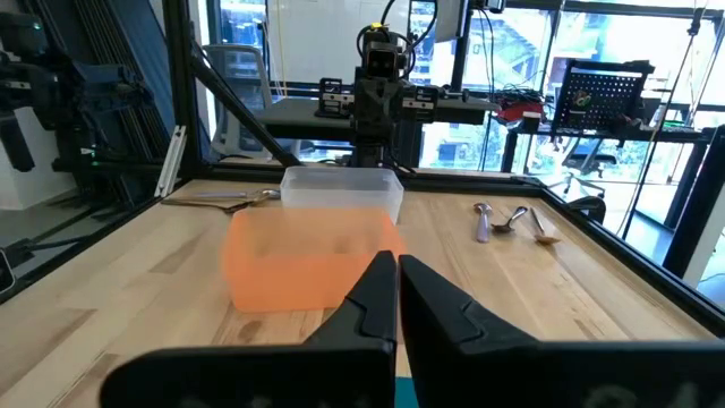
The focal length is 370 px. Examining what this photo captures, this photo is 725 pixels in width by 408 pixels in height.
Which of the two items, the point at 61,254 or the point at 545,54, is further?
the point at 545,54

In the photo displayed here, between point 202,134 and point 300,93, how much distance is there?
2566mm

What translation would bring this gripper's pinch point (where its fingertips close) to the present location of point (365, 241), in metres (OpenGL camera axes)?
(-0.016, -0.033, -0.381)

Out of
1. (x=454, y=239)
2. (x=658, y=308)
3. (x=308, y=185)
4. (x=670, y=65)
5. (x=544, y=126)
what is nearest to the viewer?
(x=658, y=308)

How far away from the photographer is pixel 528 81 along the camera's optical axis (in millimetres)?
3514

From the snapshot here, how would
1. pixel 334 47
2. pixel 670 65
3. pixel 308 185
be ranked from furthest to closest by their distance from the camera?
1. pixel 670 65
2. pixel 334 47
3. pixel 308 185

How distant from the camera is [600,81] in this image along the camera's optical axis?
6.926ft

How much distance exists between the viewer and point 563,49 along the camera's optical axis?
343.6 centimetres

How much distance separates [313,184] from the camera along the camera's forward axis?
646 mm

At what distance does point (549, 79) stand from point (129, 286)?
3.92 meters

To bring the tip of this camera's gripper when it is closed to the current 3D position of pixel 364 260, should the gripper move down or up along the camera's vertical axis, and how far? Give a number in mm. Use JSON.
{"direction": "down", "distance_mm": 38}

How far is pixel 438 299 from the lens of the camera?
74 millimetres

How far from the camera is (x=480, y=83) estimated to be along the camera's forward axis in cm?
344.1

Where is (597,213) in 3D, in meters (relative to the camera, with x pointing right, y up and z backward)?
(0.419, -0.019, -0.668)

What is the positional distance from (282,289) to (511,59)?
3.71m

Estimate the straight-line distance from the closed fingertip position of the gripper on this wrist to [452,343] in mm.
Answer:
49

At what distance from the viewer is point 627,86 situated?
2.13 metres

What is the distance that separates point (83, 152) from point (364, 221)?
2.166 ft

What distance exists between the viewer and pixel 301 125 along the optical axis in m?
1.13

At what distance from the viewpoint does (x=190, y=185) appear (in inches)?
28.07

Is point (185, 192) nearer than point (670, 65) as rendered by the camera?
Yes

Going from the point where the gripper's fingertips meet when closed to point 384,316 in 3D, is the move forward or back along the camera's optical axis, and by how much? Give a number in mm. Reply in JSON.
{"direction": "back", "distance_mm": 43}

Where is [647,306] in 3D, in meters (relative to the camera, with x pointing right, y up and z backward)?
(0.324, -0.120, -0.423)

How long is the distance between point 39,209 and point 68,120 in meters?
2.55

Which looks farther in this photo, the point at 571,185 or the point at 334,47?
the point at 571,185

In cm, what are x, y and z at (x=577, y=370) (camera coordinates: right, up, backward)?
(2.0, -1.6, -3.5)

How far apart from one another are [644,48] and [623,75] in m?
1.84
